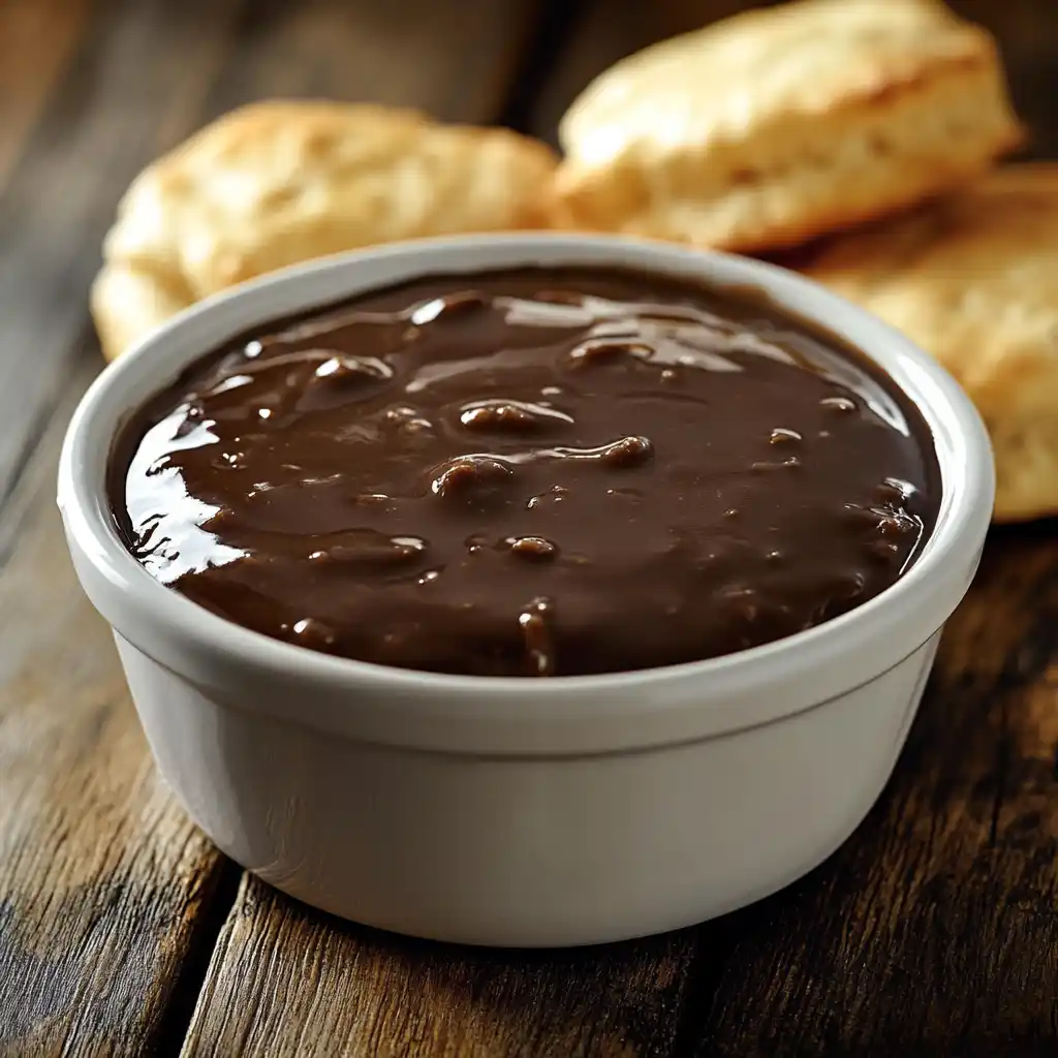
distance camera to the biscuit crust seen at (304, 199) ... 16.6 in
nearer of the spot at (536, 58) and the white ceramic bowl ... the white ceramic bowl
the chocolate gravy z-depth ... 12.6 in
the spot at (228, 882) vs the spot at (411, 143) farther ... the spot at (411, 143)
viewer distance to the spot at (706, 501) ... 12.4 in
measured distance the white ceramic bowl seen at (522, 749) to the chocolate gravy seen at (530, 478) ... 1.7 in
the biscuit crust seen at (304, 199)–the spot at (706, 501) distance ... 5.2 in
